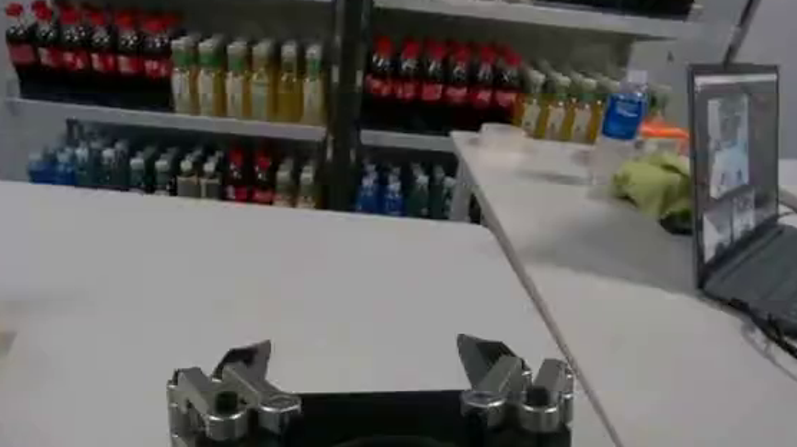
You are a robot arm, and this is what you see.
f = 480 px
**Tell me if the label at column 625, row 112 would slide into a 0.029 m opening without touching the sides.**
no

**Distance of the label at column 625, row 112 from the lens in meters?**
0.811 m

